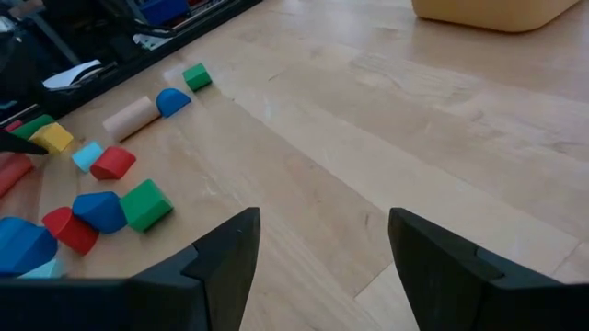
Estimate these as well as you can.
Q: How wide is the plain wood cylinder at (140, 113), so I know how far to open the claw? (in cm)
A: It's about 3 cm across.
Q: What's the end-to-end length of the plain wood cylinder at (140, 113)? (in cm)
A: It's 6 cm long.
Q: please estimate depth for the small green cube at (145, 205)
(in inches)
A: About 9 in.
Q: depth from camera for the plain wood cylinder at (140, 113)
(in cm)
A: Somewhere near 36 cm.
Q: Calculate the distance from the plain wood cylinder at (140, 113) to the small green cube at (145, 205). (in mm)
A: Estimated: 178 mm.
